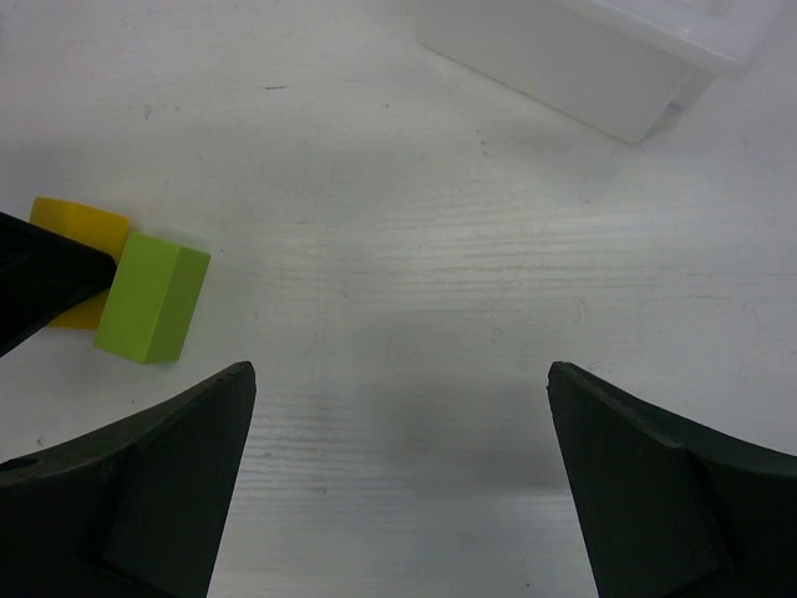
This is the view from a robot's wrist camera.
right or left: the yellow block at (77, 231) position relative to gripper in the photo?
left

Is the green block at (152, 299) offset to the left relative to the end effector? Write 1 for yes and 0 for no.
1

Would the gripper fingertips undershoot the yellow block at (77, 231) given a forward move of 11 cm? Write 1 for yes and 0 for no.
0

